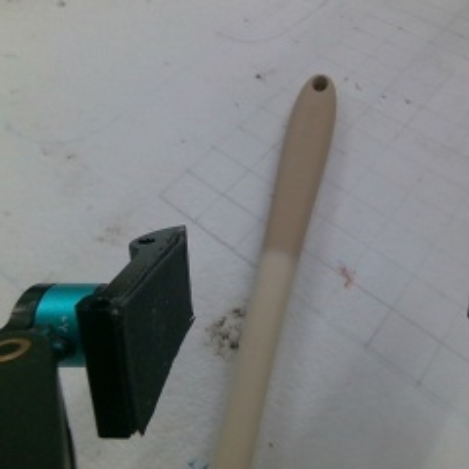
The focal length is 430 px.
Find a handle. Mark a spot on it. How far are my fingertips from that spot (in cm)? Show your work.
Where the fingertips would meet: pixel (325, 262), depth ~ 11.4 cm
Handle: pixel (286, 225), depth ~ 19.2 cm
Forward = object depth - fingertip depth = 19.2 - 11.4 = 7.8 cm
Right of the fingertips ~ -1.1 cm
Down from the fingertips ~ -1.1 cm
Straight-line distance = sqrt(forward**2 + right**2 + down**2) = sqrt(7.8**2 + (-1.1)**2 + (-1.1)**2) = 8.0 cm
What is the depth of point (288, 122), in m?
0.230
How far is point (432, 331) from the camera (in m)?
0.175
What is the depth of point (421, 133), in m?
0.234
